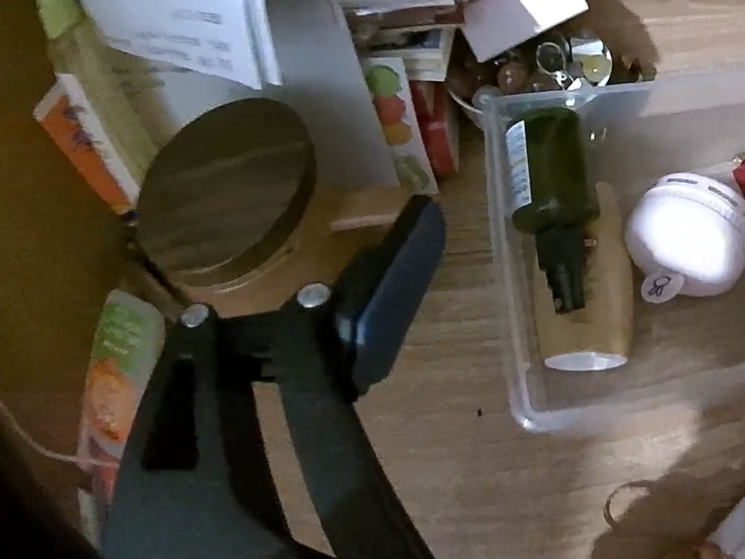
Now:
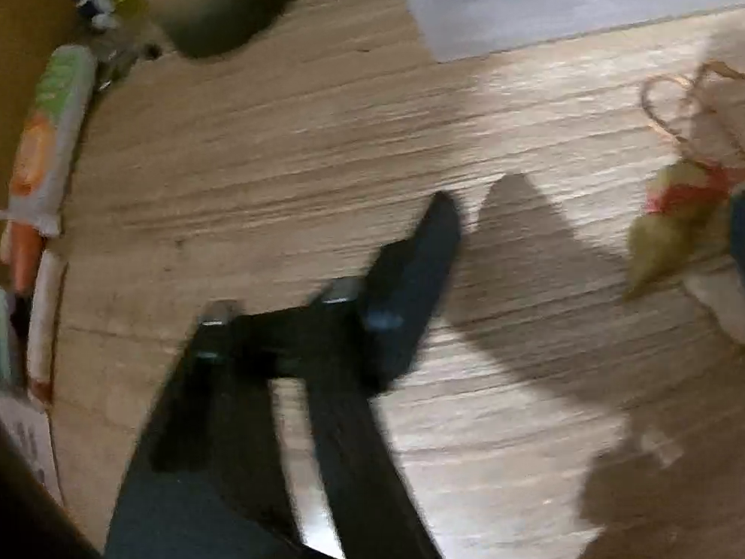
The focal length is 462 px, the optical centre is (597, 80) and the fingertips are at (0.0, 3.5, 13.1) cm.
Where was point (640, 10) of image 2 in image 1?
[732, 377]
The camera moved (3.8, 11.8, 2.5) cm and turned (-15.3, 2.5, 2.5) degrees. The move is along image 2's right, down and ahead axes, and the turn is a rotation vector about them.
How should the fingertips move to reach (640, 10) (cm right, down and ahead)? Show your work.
In image 1: (732, 377)
Lens distortion: too large to triangulate
Estimated depth ≈ 17.8 cm
Right of the camera = (x - centre x) * depth / focal length = (640 - 597) * 17.8 / 462 = 1.7 cm
Down from the camera = (y - centre y) * depth / focal length = (10 - 80) * 17.8 / 462 = -2.7 cm
Offset = (right, down, depth) - fingertips = (1.7, -2.7, 17.8) - (0.0, 3.5, 13.1) = (1.7, -6.2, 4.7) cm
If I closed now, would that point be between the fingertips? no
